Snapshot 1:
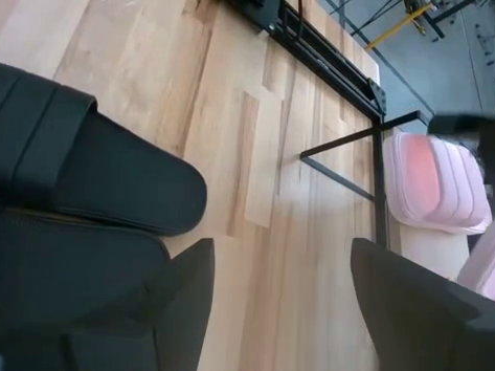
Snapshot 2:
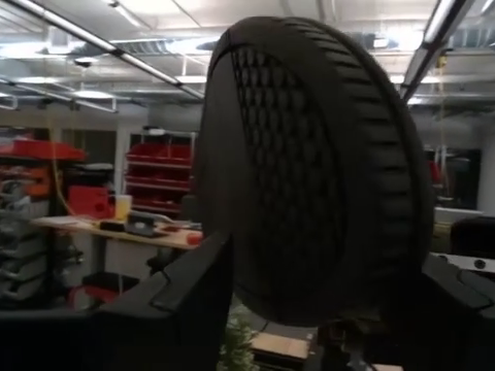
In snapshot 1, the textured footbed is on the left.
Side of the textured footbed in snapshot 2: right.
